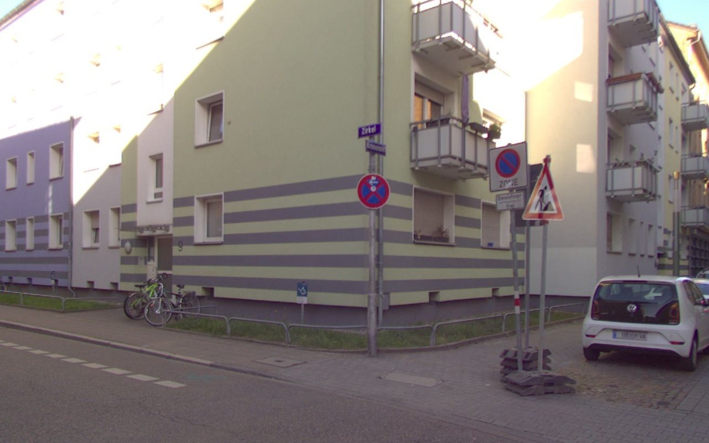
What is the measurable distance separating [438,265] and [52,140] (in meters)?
16.5

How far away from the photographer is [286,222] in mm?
13231

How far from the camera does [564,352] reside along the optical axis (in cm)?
1084

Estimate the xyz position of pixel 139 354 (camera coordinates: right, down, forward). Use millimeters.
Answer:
(-4030, 2419, 9916)

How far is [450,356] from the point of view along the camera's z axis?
32.7 ft

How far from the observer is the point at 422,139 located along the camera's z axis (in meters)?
13.3

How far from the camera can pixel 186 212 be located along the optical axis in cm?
1567

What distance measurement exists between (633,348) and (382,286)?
4879mm

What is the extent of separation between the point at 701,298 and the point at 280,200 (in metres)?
8.68

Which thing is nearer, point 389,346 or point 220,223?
point 389,346

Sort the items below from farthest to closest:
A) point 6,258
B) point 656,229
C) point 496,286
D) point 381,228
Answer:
point 656,229 → point 6,258 → point 496,286 → point 381,228

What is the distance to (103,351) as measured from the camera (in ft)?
34.5

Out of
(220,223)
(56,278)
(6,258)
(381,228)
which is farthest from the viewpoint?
(6,258)

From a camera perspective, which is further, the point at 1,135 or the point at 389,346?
the point at 1,135

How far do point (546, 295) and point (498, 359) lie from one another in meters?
9.69

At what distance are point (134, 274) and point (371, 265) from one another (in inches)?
364

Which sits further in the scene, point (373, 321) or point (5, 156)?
point (5, 156)

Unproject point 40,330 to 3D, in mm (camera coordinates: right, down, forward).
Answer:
(-7785, 2610, 12943)

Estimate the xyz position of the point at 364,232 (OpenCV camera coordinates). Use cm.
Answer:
(20, 23, 1187)

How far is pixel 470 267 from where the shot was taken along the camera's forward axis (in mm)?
15799

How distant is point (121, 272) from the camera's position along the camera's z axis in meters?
17.7

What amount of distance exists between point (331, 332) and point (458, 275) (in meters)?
4.93

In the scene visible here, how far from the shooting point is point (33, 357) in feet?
30.6
